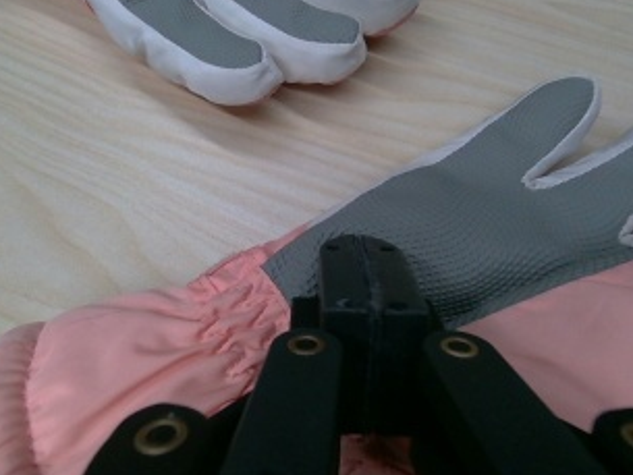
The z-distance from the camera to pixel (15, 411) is 9.2 cm.
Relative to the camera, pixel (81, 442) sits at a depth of 8.6 cm.
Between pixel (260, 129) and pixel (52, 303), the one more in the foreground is pixel (52, 303).
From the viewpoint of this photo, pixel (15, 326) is 14.1 cm away.
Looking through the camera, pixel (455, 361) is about 6.7 cm away.
